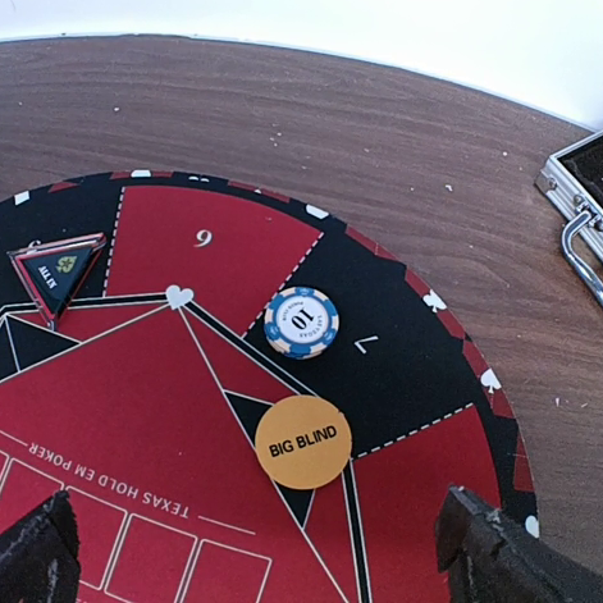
Gripper needs to go left or right to reach the glossy blue-and-cream round poker chip at pixel (301, 327)? right
How much more forward travel do the fingers need to be level with the glossy blue-and-cream round poker chip at pixel (301, 327)? approx. 141 millimetres
